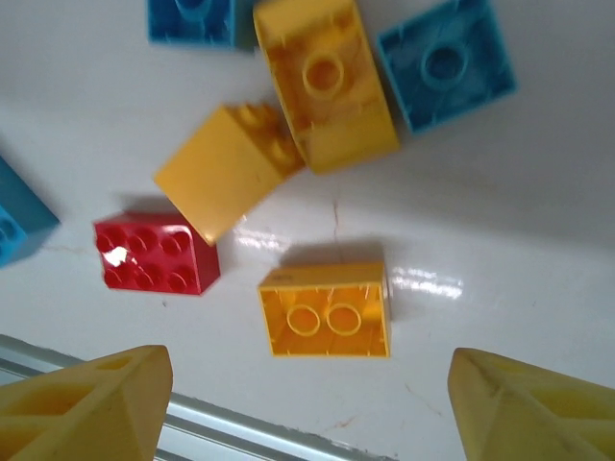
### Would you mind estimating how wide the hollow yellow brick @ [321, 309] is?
The physical width of the hollow yellow brick @ [321, 309] comes out to 4.8 centimeters.

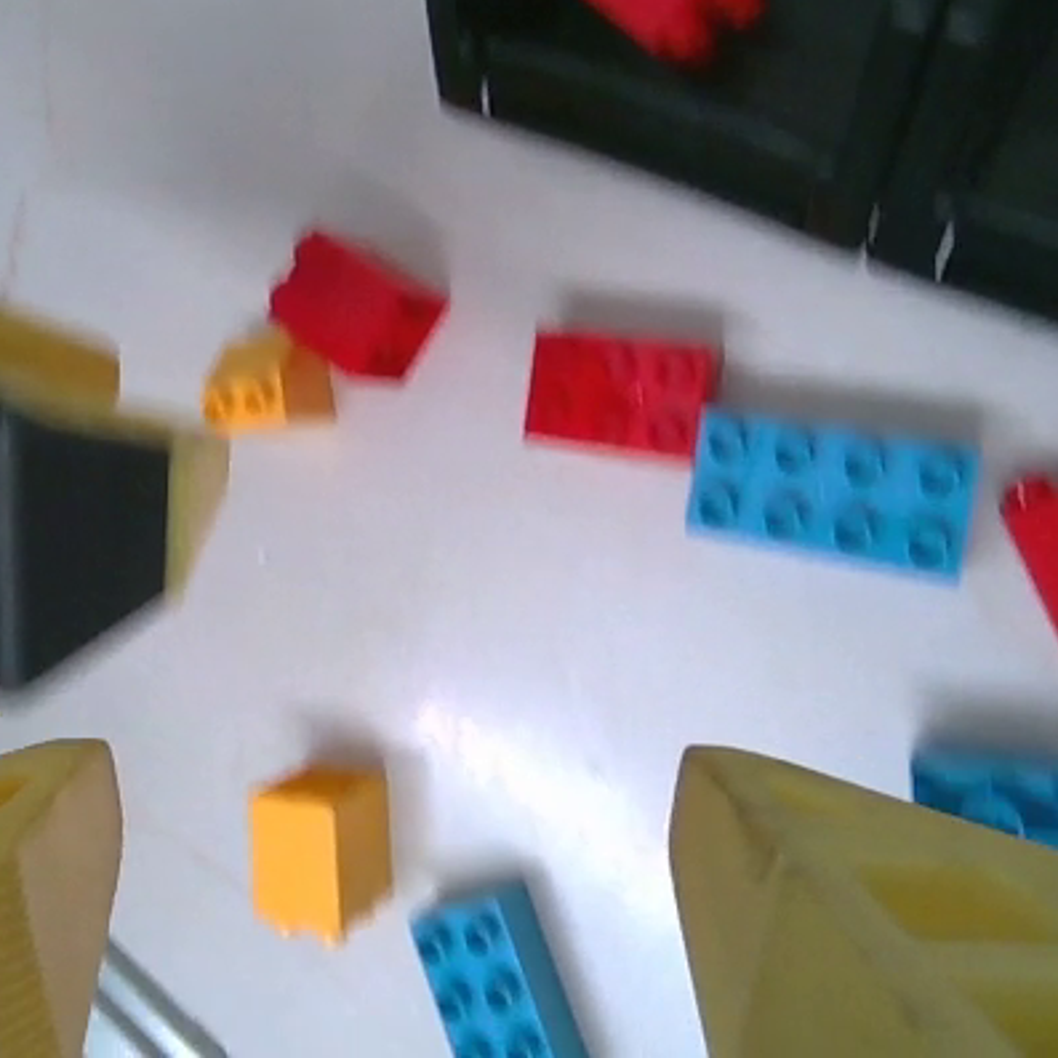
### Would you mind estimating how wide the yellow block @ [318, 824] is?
The physical width of the yellow block @ [318, 824] comes out to 4.2 centimeters.

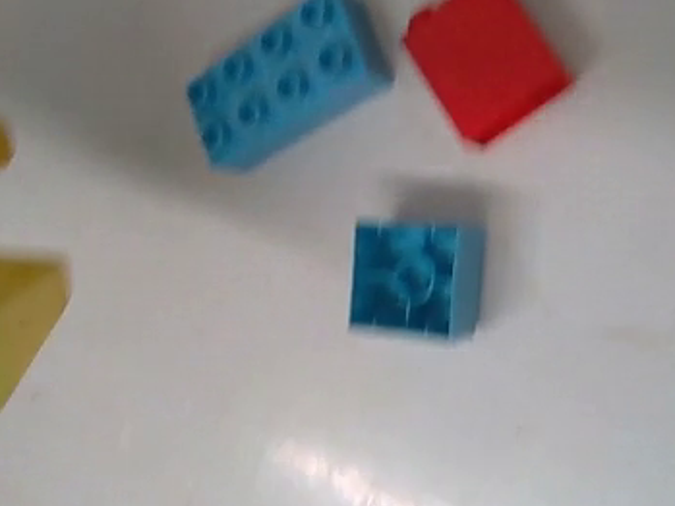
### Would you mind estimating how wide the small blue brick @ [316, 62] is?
The physical width of the small blue brick @ [316, 62] comes out to 3.4 centimeters.

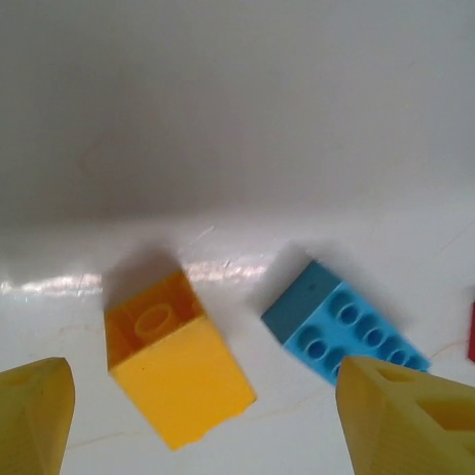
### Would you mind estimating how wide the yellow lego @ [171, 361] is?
The physical width of the yellow lego @ [171, 361] comes out to 3.1 centimeters.

